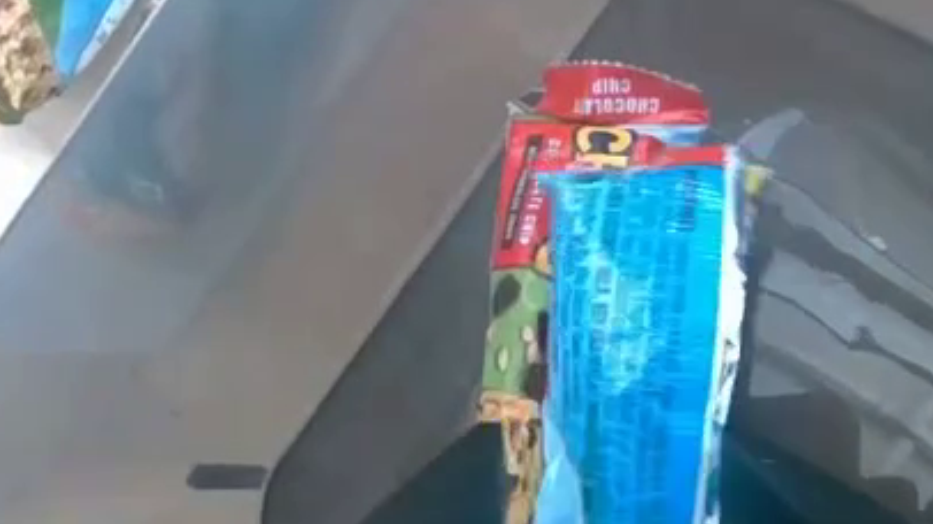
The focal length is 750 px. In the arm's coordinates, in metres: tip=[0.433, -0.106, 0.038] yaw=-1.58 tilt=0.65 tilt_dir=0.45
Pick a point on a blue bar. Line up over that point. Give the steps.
Blue bar: pixel (614, 359)
Going straight down, the gripper lands at: (626, 467)
Offset right in the image: about 0.000 m
Offset up in the image: about 0.015 m
Image right, in the arm's axes = (cos(yaw), sin(yaw)) = (cos(-1.58), sin(-1.58)) = (-0.009, -1.000)
Image up, in the arm's axes = (-sin(yaw), cos(yaw)) = (1.000, -0.009)
Move = offset right * image right + offset up * image up = 0.000 * (-0.009, -1.000) + 0.015 * (1.000, -0.009) = (0.015, 0.000) m
Target = tip + move = (0.433, -0.106) + (0.015, 0.000) = (0.448, -0.106) m
Length of the move = sqrt(0.015^2 + 0.000^2) = 0.015 m
Lined up to begin with (within 0.02 m)? 0.015 < 0.02, so yes
